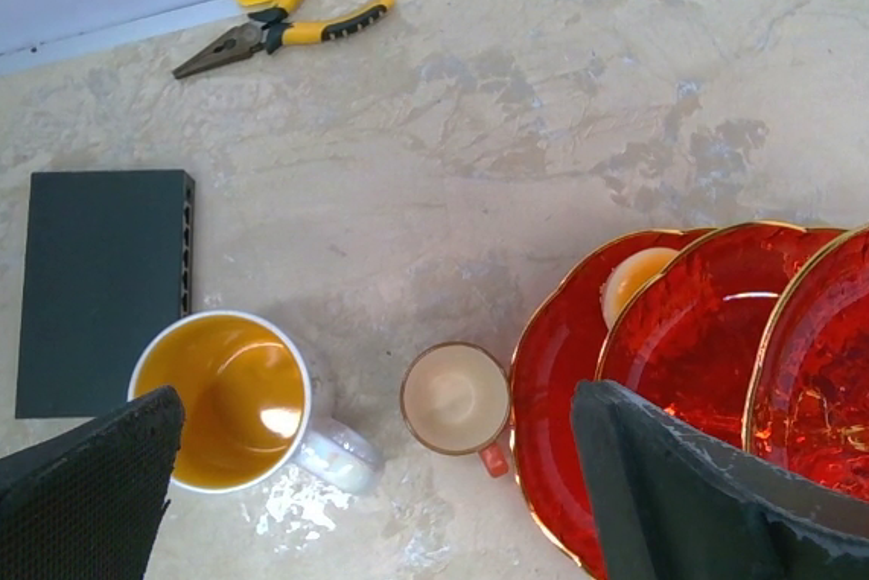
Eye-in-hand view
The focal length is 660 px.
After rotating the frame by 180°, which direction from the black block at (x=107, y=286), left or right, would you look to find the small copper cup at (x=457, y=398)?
left
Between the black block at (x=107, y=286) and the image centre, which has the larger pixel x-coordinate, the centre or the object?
the centre
